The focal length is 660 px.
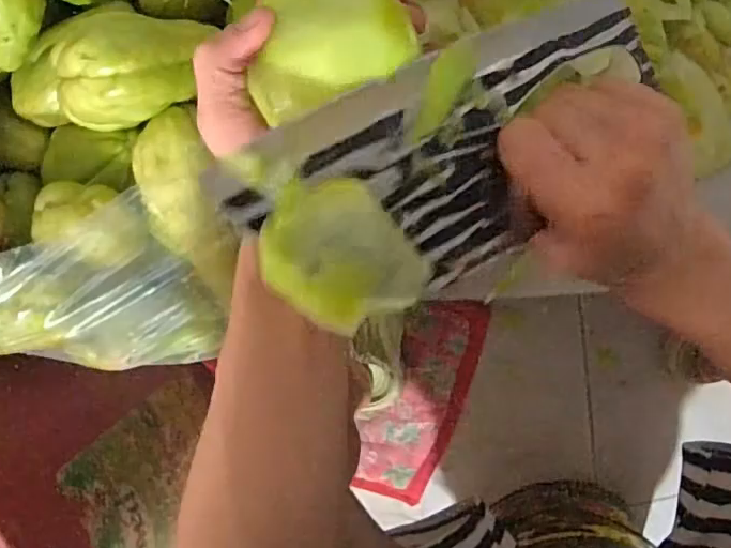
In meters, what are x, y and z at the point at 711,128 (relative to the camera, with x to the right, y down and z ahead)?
(0.268, -0.104, 0.450)

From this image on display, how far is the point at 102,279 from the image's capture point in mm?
385

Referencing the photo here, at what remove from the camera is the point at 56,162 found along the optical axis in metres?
0.44

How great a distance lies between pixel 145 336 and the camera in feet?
1.45

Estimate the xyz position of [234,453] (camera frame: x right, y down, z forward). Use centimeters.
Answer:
(-6.1, 8.6, 29.7)

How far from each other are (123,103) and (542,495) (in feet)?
2.31

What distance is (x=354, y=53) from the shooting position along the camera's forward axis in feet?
0.77

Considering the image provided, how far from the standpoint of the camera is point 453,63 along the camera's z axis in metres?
0.25

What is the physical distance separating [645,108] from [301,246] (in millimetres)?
154

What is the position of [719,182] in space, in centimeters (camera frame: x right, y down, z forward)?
(28.4, -6.3, 47.1)

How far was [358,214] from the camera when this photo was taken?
0.23 m

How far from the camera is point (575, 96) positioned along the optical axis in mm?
264

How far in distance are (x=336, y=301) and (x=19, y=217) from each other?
319 mm

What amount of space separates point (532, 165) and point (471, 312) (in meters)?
0.60

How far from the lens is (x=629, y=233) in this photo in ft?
0.80

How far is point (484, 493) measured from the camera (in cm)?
88.1
